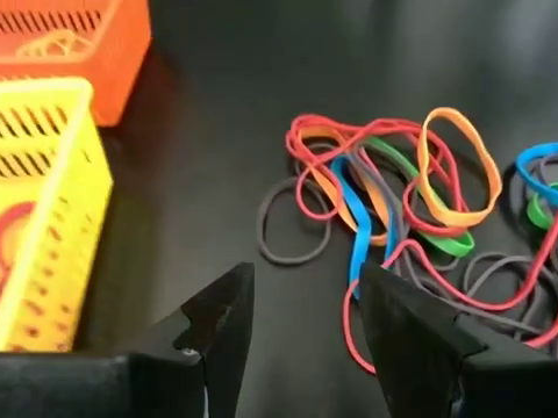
<question>Poking the yellow basket at (1, 144) so it moves away from the image's vertical centre line: left or right side?
a. right
b. left</question>
<answer>a.</answer>
<question>One statement says the yellow basket at (1, 144) is right of the image centre; another says it is left. Which should be rejected, the second or the first?
a. the second
b. the first</question>
<answer>b.</answer>
